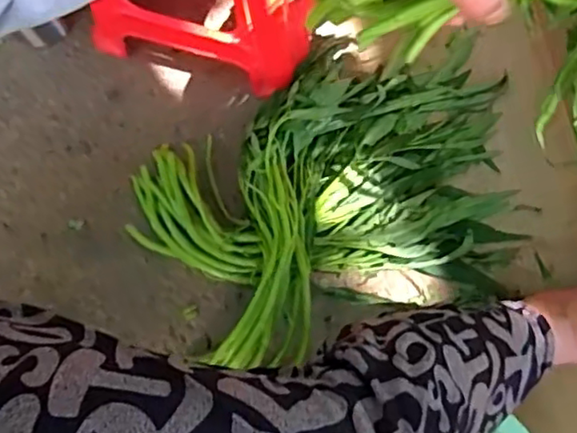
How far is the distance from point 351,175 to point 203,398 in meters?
0.448

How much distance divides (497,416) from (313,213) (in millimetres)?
306

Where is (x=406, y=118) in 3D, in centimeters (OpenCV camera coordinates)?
(15.0, -12.3, 78.5)

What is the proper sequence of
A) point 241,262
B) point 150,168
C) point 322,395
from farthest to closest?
point 150,168 > point 241,262 > point 322,395

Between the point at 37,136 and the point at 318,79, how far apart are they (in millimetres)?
355

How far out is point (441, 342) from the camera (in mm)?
448

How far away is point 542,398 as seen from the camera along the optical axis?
69.8 centimetres

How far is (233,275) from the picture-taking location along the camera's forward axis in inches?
28.40

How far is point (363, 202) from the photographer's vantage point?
0.741 m

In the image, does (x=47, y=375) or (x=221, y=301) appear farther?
(x=221, y=301)

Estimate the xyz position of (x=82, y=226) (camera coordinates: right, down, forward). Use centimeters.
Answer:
(-24.3, 1.1, 77.4)

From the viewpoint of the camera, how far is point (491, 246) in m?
0.742

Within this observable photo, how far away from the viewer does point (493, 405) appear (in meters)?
0.496

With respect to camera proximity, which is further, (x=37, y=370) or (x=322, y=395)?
(x=322, y=395)

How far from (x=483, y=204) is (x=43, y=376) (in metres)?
0.564

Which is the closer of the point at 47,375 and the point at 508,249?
the point at 47,375

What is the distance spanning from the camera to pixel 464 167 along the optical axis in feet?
2.517

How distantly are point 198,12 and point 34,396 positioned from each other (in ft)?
2.105

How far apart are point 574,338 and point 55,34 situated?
733mm

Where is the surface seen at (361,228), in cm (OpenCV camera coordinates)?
(8.4, 1.4, 72.0)

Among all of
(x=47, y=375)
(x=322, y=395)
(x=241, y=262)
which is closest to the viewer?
(x=47, y=375)

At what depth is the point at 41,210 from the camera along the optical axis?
78.4 centimetres

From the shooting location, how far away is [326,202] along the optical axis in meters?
0.736
